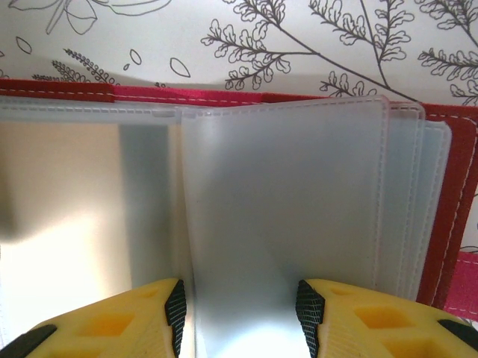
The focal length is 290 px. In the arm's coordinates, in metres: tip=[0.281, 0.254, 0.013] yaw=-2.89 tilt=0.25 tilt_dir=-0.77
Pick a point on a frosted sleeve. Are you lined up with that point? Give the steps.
Frosted sleeve: pixel (284, 201)
Where the gripper would land: (244, 289)
Error right in the picture ≈ 0.012 m
Error up in the picture ≈ 0.030 m
Picture right, in the arm's axes = (cos(yaw), sin(yaw)) = (cos(-2.89), sin(-2.89)) = (-0.969, -0.249)
Picture up, in the arm's axes = (-sin(yaw), cos(yaw)) = (0.249, -0.969)
Move = error right × picture right + error up × picture up = 0.012 × (-0.969, -0.249) + 0.030 × (0.249, -0.969) = (-0.004, -0.032) m
Target = tip + move = (0.281, 0.254) + (-0.004, -0.032) = (0.277, 0.222) m
Distance to move = √((-0.004)² + (-0.032)²) = 0.032 m
Lined up (within 0.02 m)? 0.032 ≥ 0.02, so no
